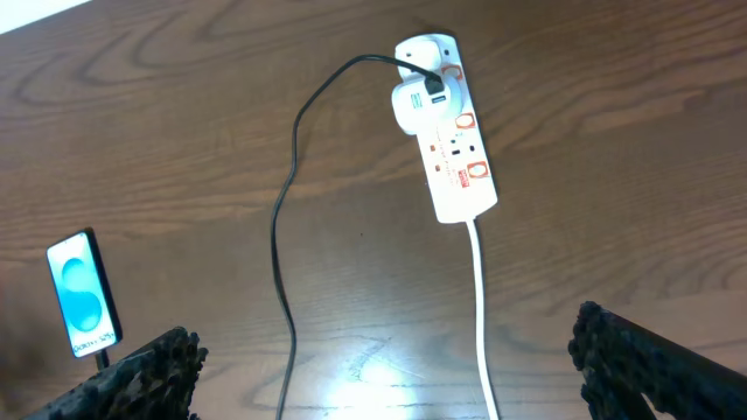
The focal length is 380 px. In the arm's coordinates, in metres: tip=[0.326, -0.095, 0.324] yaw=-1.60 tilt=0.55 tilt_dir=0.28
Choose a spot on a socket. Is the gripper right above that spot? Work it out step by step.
Socket: pixel (449, 140)
Going straight down, the gripper lands at: (427, 267)
Gap right in the picture ≈ 0.027 m
Gap up in the picture ≈ 0.135 m
Picture right, in the arm's axes = (cos(yaw), sin(yaw)) = (cos(-1.60), sin(-1.60)) = (-0.029, -1.000)
Picture up, in the arm's axes = (-sin(yaw), cos(yaw)) = (1.000, -0.029)
Move = gap right × picture right + gap up × picture up = 0.027 × (-0.029, -1.000) + 0.135 × (1.000, -0.029) = (0.134, -0.031) m
Target = tip + move = (0.326, -0.095) + (0.134, -0.031) = (0.460, -0.126) m
Distance to move = √(0.134² + (-0.031)²) = 0.138 m
Lined up (within 0.02 m)? 0.138 ≥ 0.02, so no
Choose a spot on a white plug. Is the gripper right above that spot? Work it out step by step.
White plug: pixel (414, 98)
Going straight down, the gripper lands at: (427, 267)
Gap right in the picture ≈ -0.007 m
Gap up in the picture ≈ 0.170 m
Picture right, in the arm's axes = (cos(yaw), sin(yaw)) = (cos(-1.60), sin(-1.60)) = (-0.029, -1.000)
Picture up, in the arm's axes = (-sin(yaw), cos(yaw)) = (1.000, -0.029)
Move = gap right × picture right + gap up × picture up = -0.007 × (-0.029, -1.000) + 0.170 × (1.000, -0.029) = (0.170, 0.002) m
Target = tip + move = (0.326, -0.095) + (0.170, 0.002) = (0.496, -0.093) m
Distance to move = √(0.170² + 0.002²) = 0.170 m
Lined up (within 0.02 m)? 0.170 ≥ 0.02, so no
